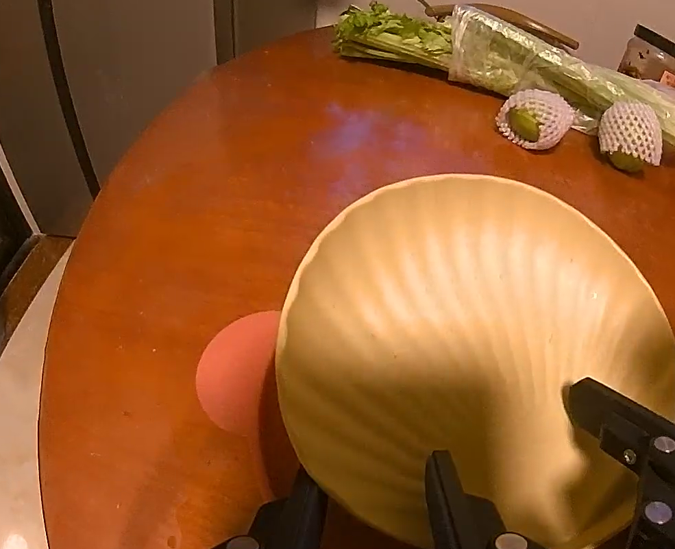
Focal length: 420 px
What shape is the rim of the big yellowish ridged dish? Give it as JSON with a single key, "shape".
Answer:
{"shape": "round"}
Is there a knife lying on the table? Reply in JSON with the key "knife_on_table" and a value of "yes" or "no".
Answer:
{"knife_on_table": "no"}
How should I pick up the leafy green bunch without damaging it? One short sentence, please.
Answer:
Hold it gently around the wrapped stalks so the leaves don't get crushed.
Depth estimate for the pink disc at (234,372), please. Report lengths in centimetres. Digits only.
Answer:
16.7
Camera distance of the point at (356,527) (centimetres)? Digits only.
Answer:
12.5
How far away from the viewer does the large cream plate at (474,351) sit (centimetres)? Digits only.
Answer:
14.9
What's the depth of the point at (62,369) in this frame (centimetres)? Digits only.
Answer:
16.4
